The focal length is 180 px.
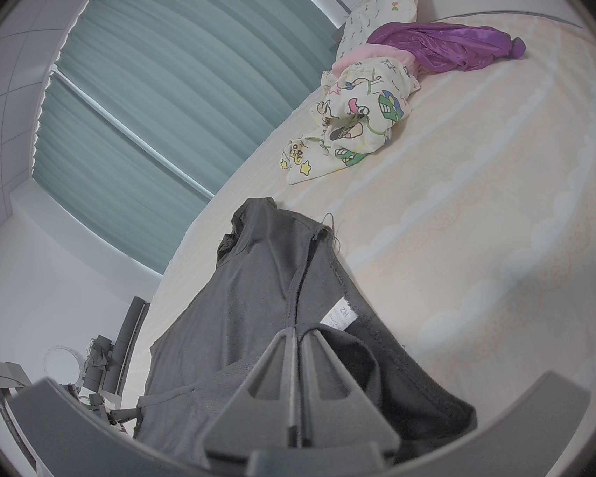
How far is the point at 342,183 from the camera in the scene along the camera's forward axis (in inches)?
8.40

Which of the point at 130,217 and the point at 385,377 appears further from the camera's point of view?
the point at 130,217

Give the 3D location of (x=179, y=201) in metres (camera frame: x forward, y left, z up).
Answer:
(1.572, 1.169, 0.368)

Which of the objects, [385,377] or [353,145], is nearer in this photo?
[385,377]

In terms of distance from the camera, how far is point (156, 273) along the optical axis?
209.7cm

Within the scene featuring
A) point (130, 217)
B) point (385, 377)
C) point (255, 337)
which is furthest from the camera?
point (130, 217)

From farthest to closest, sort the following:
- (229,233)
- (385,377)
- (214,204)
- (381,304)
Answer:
1. (214,204)
2. (229,233)
3. (381,304)
4. (385,377)

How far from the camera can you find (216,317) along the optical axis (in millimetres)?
233

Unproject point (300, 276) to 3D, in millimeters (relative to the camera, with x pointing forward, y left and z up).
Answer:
(170, -2, -36)

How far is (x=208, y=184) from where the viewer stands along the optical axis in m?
1.540

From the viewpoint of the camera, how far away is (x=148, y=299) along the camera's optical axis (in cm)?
186.9

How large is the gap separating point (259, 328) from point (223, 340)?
0.060m

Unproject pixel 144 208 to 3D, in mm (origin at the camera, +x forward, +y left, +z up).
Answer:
(1526, 1617, 308)

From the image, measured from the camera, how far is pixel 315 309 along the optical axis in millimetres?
141

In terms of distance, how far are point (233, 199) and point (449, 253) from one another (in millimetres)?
656

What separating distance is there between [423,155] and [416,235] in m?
0.091

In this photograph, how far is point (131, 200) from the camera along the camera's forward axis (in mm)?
1423

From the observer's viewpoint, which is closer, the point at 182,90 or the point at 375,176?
the point at 375,176

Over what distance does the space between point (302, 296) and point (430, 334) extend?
0.105 meters

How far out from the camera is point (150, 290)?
1939mm

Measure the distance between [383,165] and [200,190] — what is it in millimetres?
1748

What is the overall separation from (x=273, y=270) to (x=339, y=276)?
0.282ft

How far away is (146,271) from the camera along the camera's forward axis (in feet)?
6.554
